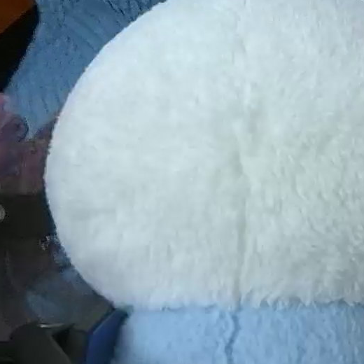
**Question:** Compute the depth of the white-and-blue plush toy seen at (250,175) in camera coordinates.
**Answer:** It's 4.3in away.

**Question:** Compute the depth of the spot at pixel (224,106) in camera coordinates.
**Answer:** It's 4.4in away.

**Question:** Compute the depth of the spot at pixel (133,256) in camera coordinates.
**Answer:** It's 4.4in away.

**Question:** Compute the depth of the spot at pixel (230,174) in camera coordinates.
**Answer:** It's 4.3in away.

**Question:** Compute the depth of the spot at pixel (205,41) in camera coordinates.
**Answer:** It's 4.7in away.

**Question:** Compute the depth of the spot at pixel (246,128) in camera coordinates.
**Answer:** It's 4.3in away.

